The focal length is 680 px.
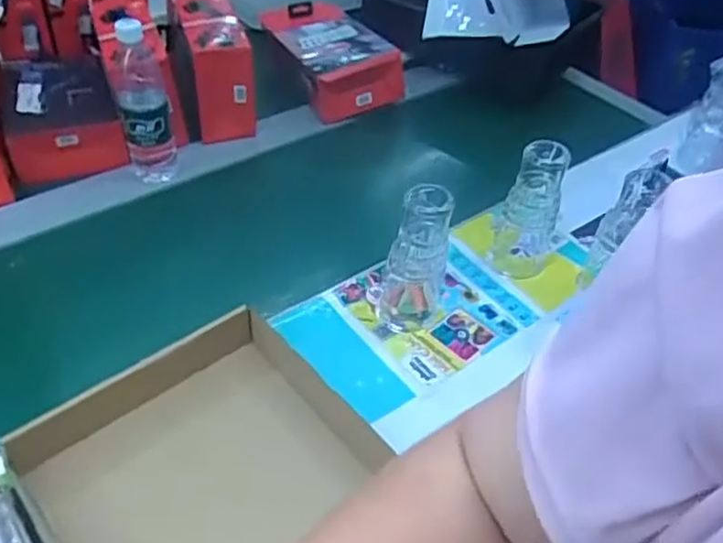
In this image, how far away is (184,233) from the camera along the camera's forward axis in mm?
1063

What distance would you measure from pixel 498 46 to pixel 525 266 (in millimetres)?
417

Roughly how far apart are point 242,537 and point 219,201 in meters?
0.523

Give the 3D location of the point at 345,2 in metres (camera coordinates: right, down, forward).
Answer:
(-0.034, -0.565, 1.427)

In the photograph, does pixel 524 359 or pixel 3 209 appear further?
pixel 3 209

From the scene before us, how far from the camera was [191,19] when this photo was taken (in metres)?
1.003

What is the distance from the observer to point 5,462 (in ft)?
2.060

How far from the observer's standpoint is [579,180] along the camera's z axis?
1108 mm

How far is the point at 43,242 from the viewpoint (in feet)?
3.069

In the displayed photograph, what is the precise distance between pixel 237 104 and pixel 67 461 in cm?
60.6

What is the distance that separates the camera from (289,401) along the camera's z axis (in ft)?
2.656

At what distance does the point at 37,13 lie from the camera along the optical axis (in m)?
1.142

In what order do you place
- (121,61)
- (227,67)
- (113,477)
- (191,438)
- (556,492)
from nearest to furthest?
(556,492) < (113,477) < (191,438) < (121,61) < (227,67)

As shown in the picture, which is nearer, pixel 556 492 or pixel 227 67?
pixel 556 492

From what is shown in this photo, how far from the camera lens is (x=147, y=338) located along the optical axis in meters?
1.158

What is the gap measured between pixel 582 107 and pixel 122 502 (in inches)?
40.04

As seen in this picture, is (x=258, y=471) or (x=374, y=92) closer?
(x=258, y=471)

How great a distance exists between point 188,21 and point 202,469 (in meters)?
0.649

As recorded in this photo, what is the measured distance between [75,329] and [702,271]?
3.335 feet

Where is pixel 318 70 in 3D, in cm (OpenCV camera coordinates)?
(-6.9, -32.7, 110.2)

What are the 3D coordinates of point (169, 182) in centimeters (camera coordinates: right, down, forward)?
(-27.9, -12.9, 99.3)

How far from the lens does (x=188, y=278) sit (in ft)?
3.724

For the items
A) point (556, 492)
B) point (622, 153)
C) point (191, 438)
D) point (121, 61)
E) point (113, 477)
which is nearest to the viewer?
point (556, 492)
